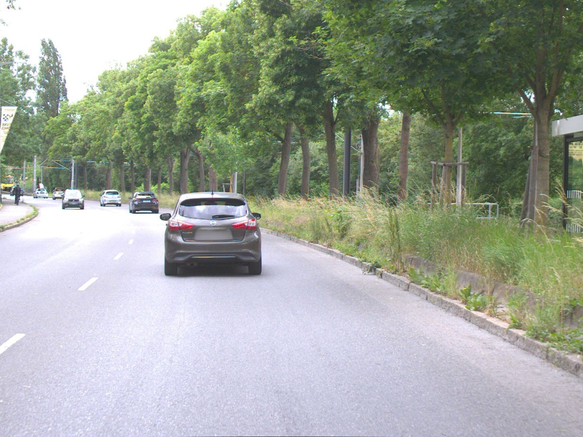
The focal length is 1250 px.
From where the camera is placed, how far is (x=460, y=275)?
16.5 metres

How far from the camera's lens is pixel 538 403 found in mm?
9201

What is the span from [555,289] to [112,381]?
5742mm

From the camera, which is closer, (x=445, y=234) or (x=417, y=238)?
(x=445, y=234)

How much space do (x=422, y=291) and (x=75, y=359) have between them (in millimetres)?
8472

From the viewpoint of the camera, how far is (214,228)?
21.6m

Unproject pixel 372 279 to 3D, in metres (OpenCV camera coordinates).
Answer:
(1.41, 1.05, 21.74)

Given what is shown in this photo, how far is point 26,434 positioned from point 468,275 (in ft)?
31.5

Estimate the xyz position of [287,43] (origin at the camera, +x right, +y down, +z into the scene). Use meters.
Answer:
(-0.12, -5.33, 38.28)

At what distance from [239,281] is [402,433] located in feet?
43.0

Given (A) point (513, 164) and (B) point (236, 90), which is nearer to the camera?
(B) point (236, 90)

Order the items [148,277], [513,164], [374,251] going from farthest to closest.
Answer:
[513,164], [374,251], [148,277]

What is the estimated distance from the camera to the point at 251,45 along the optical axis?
48005 mm

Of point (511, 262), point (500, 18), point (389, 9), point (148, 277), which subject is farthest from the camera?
point (148, 277)

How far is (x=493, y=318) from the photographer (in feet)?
46.0

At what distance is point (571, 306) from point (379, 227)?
1623 cm

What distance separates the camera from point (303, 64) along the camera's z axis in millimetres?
38475

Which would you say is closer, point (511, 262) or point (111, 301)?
point (511, 262)

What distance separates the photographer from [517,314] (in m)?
13.6

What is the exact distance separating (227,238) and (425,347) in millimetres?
9538

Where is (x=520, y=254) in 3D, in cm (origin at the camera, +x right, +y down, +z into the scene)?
(280, 43, 1529)

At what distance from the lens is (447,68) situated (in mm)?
18499

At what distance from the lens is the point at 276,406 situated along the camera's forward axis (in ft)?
29.5
